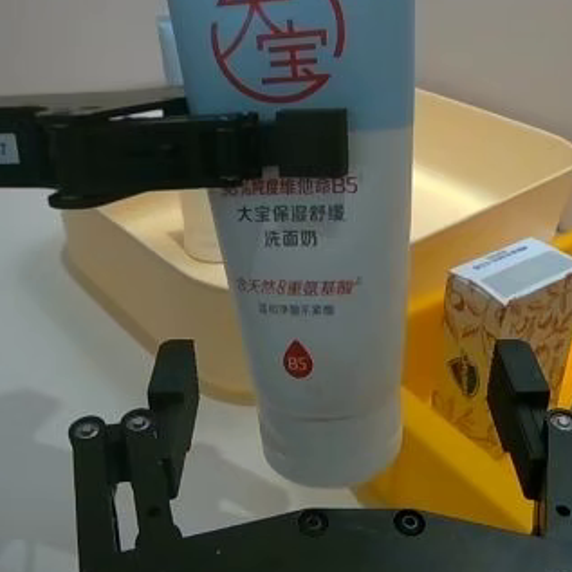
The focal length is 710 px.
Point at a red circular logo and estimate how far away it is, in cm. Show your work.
Pixel: (276, 55)
Endpoints: (212, 31), (345, 31)
Apparent size = 345 − 212 = 133 px
Real size ≈ 3.7 cm
Distance from the camera = focal length × real size / apparent size = 710 × 3.7 / 133 = 19.8 cm
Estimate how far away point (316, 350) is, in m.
0.212
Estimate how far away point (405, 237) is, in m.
0.211
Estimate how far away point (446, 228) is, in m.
0.418
